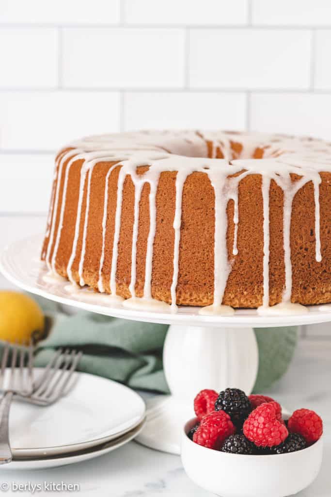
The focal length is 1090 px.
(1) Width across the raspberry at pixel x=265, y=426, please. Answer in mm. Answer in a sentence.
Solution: I'd say 25 mm.
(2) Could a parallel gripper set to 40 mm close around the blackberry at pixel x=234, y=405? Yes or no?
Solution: Yes.
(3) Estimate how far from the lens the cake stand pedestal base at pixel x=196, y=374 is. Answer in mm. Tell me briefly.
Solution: Roughly 777 mm.
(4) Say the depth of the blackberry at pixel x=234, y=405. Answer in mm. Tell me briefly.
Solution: About 667 mm from the camera.
